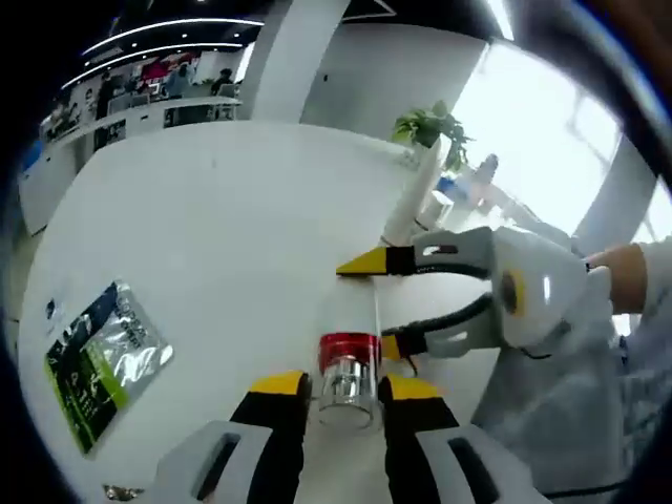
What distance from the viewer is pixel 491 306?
141 mm

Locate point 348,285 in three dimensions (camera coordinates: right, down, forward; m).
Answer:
(0.001, 0.010, 0.186)

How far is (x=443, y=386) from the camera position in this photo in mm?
198

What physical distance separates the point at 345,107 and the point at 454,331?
10.199 ft

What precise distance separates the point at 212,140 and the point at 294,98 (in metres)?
2.251

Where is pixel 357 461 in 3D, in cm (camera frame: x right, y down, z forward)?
(0.8, 14.7, 12.7)

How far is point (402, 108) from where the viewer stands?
1933 millimetres

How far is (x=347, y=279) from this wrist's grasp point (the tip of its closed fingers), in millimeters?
82

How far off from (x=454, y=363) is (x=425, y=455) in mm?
216

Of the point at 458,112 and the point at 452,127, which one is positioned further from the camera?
the point at 458,112

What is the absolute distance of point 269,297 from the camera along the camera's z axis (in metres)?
0.211

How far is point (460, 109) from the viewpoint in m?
1.600

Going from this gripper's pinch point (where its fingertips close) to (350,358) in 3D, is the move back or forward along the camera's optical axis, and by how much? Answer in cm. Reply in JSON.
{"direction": "back", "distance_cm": 2.0}

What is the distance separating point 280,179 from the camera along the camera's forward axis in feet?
1.310

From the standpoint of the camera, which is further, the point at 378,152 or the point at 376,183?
the point at 378,152

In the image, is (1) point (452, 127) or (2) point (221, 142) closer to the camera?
(2) point (221, 142)

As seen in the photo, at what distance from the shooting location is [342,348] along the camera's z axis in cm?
10.7

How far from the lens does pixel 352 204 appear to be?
413 mm

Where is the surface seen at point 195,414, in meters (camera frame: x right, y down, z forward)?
(-0.113, 0.105, 0.112)

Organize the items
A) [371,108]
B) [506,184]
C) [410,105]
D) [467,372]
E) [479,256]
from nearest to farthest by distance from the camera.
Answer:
[479,256] < [467,372] < [506,184] < [410,105] < [371,108]

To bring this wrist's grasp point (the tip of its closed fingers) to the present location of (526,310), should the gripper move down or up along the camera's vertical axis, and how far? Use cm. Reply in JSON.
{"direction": "up", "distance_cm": 3.1}

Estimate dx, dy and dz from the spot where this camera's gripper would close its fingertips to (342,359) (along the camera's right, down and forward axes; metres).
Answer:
(0.001, -0.008, -0.021)

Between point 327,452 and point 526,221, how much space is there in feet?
7.537

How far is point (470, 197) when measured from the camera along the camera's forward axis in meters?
0.768

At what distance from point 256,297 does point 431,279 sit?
249 millimetres

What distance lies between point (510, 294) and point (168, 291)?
27.9 cm

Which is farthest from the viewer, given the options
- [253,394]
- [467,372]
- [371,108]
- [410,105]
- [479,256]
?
[371,108]
